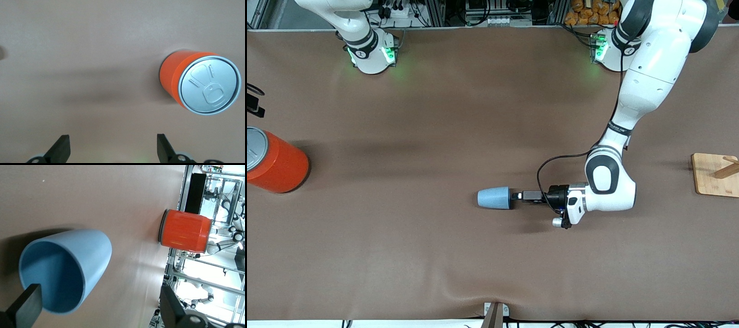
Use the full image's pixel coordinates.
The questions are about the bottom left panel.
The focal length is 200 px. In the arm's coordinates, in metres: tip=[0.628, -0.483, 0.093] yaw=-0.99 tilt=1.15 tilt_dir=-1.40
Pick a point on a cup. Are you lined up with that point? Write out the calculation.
Cup: at (71, 268)
Where the gripper would land if it went straight down: (23, 267)
Error right in the picture: about 0.051 m
Error up in the picture: about -0.035 m
Picture right, in the arm's axes = (cos(yaw), sin(yaw)) = (cos(-0.99), sin(-0.99)) = (0.549, -0.836)
Picture up, in the arm's axes = (-sin(yaw), cos(yaw)) = (0.836, 0.549)
Move = error right * picture right + error up * picture up = 0.051 * (0.549, -0.836) + (-0.035) * (0.836, 0.549) = (-0.001, -0.062) m
New position = tip + move = (0.628, -0.483) + (-0.001, -0.062) = (0.627, -0.545) m
Distance to move = sqrt((-0.001)^2 + (-0.062)^2) = 0.062 m
Lined up (within 0.02 m)? 0.062 >= 0.02, so no
